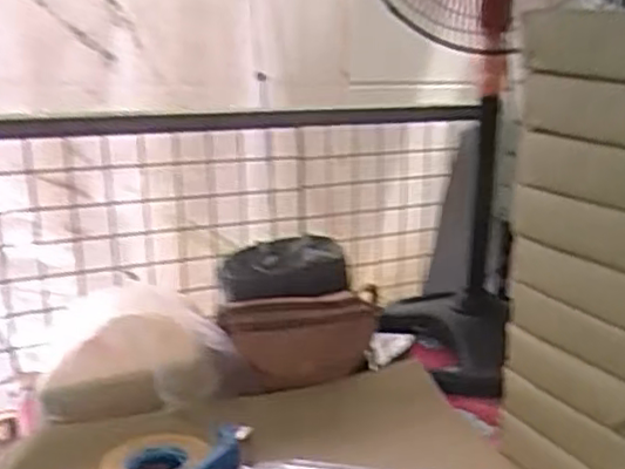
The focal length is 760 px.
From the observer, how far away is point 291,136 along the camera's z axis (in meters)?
1.35

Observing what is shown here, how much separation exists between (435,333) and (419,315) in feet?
0.15

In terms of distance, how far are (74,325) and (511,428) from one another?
0.70m

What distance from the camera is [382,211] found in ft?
4.83

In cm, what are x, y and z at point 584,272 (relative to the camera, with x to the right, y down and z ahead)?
(30.0, 4.1, 81.0)

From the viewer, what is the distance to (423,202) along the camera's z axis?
1.49 m

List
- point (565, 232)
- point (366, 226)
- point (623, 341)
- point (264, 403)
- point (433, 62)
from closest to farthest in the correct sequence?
point (623, 341)
point (565, 232)
point (264, 403)
point (366, 226)
point (433, 62)

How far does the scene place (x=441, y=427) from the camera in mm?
1063

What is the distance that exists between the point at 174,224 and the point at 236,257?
114 millimetres

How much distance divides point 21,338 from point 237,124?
1.563ft

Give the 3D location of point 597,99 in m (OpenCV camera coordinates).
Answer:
(0.290, -0.137, 0.761)

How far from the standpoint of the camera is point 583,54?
2.590ft

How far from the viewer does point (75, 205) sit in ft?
4.06

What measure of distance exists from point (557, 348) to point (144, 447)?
0.51 meters

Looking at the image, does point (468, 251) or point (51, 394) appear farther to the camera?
point (468, 251)

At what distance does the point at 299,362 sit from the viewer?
1103 mm

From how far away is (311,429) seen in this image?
1.06 meters

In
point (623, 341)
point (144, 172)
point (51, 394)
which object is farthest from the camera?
point (144, 172)

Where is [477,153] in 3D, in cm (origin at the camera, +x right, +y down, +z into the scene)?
(31.6, -15.4, 144.2)

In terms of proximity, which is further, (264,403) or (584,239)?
(264,403)

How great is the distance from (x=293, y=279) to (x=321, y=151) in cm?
25.3

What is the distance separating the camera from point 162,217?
1.29 m

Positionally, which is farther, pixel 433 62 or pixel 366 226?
pixel 433 62
